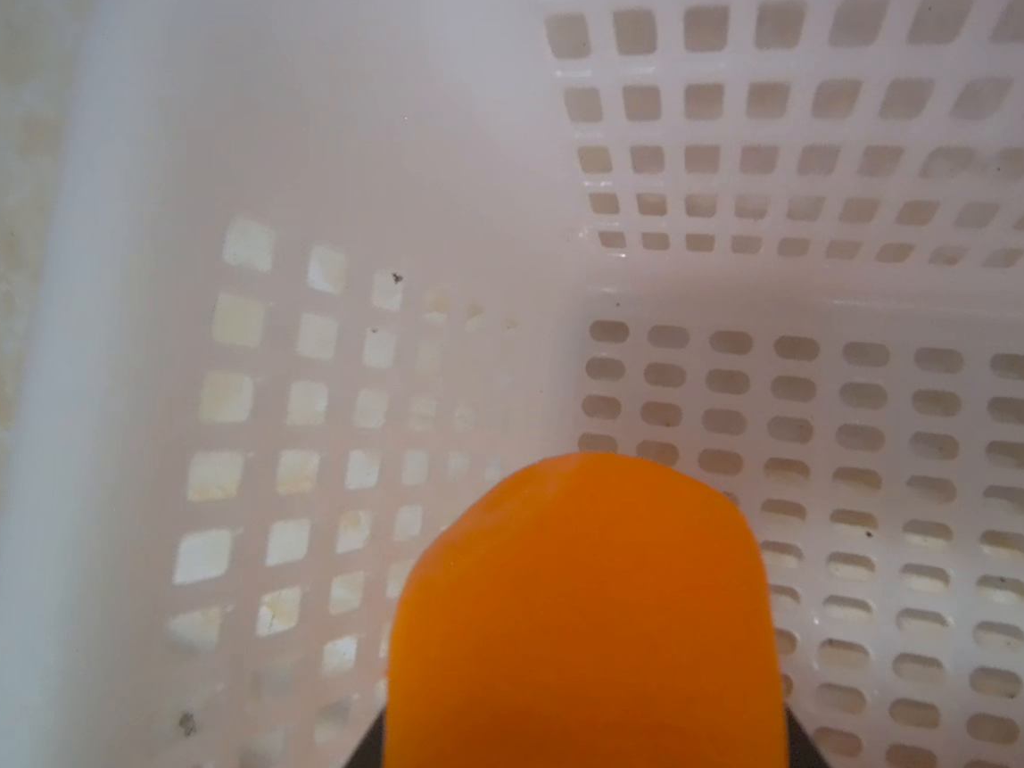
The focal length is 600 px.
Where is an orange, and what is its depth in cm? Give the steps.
Pixel: (661, 718)
Edges: (388, 689), (780, 689)
Span in pixels = 780 - 388 = 392 px
True span ~ 4.5 cm
Distance from the camera = focal length * true span / span in pixels = 600 * 4.5 / 392 = 6.9 cm
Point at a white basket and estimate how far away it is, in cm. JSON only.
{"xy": [875, 186], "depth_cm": 11.3}
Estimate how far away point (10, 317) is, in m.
0.223
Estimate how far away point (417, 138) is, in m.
0.102
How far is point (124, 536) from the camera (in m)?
0.079
